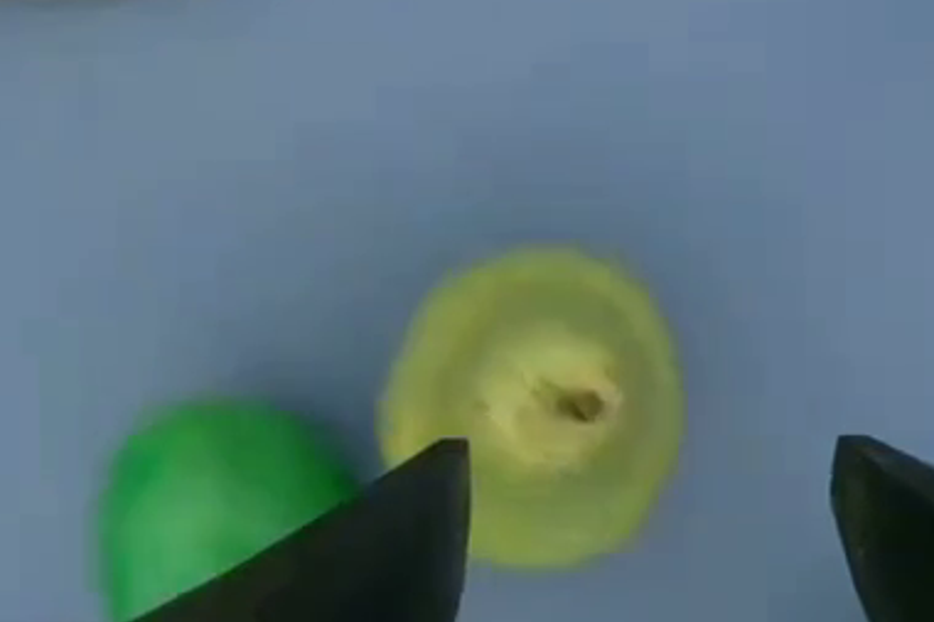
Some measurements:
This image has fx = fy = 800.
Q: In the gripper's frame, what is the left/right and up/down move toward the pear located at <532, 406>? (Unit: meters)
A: left by 0.022, down by 0.039
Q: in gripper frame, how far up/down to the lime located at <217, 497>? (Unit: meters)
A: down by 0.043
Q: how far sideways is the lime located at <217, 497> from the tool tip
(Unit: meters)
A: left by 0.092
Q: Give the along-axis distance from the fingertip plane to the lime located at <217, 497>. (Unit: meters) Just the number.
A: 0.059
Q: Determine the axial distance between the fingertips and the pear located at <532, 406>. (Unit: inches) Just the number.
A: 3.9
